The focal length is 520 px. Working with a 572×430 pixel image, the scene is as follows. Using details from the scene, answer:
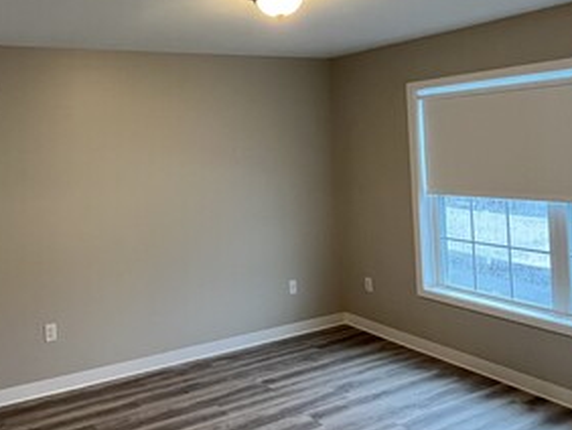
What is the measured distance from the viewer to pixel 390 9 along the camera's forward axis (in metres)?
3.17

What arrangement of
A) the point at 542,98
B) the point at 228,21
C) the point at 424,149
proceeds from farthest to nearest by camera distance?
1. the point at 424,149
2. the point at 542,98
3. the point at 228,21

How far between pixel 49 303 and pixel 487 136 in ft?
10.6

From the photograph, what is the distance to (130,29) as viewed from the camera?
303 centimetres

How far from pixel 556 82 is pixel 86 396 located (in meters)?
3.63

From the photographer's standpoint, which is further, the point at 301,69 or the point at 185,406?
the point at 301,69

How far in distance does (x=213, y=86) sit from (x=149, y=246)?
4.63 feet

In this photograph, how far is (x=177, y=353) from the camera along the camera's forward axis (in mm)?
4204

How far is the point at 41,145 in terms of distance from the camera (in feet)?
11.0

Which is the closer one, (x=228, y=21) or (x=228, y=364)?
(x=228, y=21)

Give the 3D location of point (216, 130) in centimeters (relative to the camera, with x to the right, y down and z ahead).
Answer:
(-61, -71, 427)

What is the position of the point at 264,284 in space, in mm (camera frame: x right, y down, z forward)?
(-255, 570, 4718)

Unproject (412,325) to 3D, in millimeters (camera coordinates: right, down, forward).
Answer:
(904, 830, 4727)

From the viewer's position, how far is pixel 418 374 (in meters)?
4.25

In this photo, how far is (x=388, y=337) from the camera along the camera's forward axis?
16.2 feet

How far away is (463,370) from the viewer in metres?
4.36

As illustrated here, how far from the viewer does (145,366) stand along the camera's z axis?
403 centimetres

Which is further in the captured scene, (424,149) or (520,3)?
(424,149)

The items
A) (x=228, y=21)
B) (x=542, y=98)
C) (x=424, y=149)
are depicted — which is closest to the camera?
(x=228, y=21)

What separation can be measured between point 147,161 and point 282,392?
1877 millimetres

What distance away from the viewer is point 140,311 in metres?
3.97

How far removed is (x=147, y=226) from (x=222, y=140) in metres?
0.96

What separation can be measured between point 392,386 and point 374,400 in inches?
10.3
